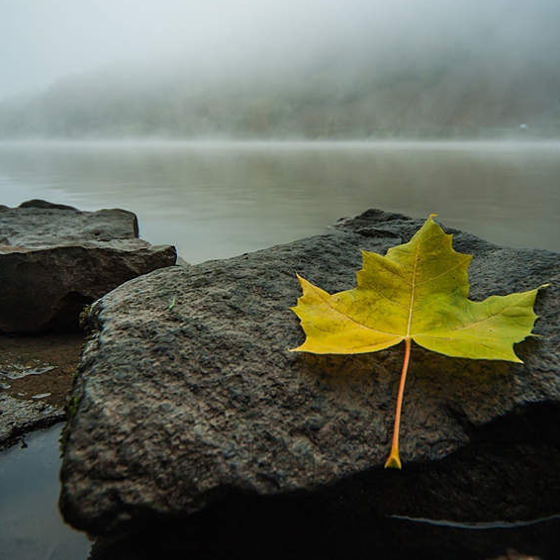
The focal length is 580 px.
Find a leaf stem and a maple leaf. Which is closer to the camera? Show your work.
Leaf stem: at (398, 412), depth ≈ 32.7 cm
Maple leaf: at (415, 310), depth ≈ 40.0 cm
Comparison: 32.7 < 40.0
Answer: leaf stem
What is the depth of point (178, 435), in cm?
34.3
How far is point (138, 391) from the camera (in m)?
0.367
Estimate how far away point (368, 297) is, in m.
0.410
